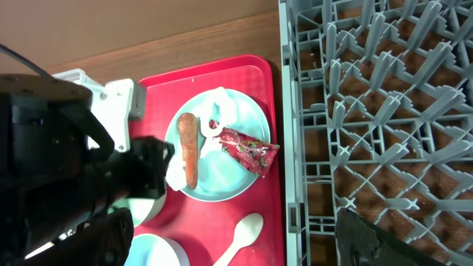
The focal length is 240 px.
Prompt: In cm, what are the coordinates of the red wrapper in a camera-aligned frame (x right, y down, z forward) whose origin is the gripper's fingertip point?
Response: 2.8, -0.6, 24.6

